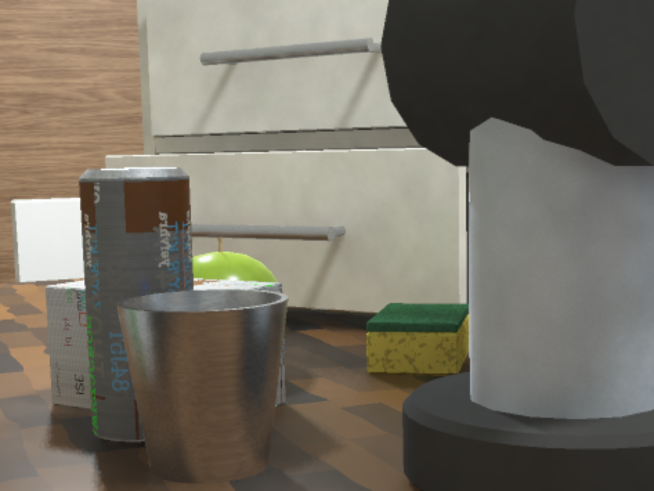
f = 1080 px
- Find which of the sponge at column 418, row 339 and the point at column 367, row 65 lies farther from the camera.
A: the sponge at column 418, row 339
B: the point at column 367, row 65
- B: the point at column 367, row 65
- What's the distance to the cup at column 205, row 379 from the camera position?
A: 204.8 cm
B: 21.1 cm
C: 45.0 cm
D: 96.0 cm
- C: 45.0 cm
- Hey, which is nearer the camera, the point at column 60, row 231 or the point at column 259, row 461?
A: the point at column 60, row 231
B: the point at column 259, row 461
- B: the point at column 259, row 461
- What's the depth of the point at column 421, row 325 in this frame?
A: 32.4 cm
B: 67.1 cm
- B: 67.1 cm
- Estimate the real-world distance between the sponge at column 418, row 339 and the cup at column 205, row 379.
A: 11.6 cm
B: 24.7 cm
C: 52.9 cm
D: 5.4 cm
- B: 24.7 cm
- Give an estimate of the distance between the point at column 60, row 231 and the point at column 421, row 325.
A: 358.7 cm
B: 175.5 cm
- B: 175.5 cm
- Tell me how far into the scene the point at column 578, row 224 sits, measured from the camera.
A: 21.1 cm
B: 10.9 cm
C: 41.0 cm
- C: 41.0 cm
